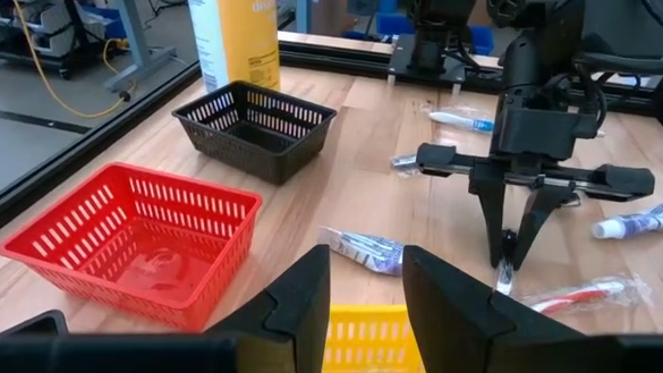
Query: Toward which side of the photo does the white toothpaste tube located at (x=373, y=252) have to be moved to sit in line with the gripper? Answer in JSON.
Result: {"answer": "left"}
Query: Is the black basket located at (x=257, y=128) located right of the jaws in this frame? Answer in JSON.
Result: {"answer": false}
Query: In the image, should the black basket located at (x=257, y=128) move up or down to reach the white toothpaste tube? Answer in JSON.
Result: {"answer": "down"}
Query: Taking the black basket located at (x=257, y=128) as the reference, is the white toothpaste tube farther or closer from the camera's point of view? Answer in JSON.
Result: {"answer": "closer"}
